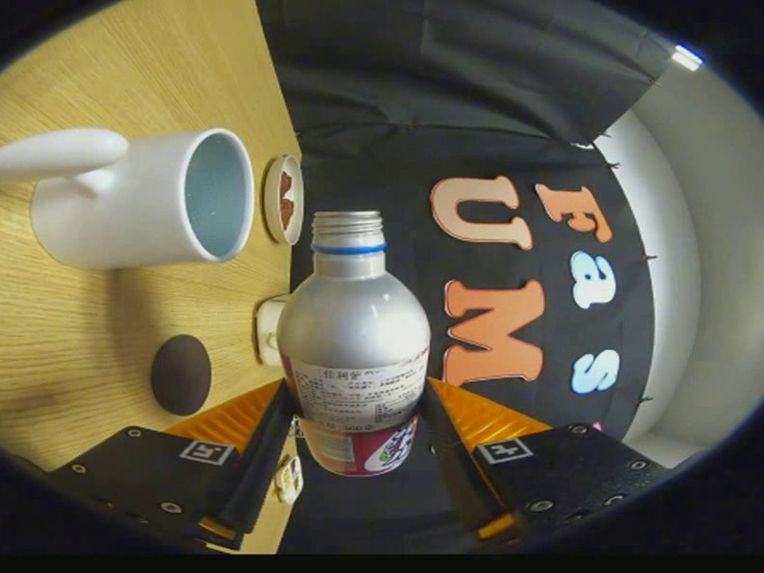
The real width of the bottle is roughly 0.059m.
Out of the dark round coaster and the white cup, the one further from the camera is the dark round coaster.
